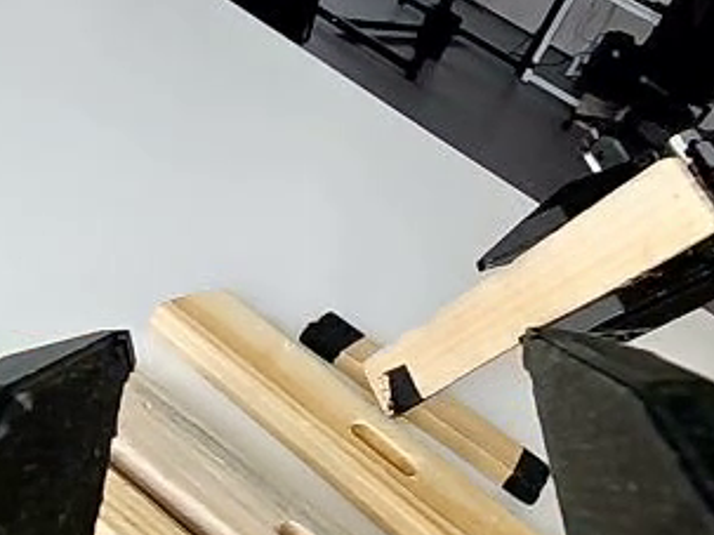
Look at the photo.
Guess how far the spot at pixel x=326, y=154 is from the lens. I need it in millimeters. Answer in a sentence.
The depth of the spot at pixel x=326, y=154 is 550 mm.
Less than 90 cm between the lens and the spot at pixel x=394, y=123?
Yes.
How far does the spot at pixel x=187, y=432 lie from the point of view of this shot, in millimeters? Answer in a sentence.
Measured from the camera, the spot at pixel x=187, y=432 is 245 mm away.
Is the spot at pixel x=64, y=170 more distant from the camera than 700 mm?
No.
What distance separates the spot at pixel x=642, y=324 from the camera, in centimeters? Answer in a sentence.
The z-distance from the camera to the spot at pixel x=642, y=324 is 26.5 cm.
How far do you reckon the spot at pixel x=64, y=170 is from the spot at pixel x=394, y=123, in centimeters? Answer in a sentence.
The distance of the spot at pixel x=64, y=170 from the spot at pixel x=394, y=123 is about 35.5 cm.
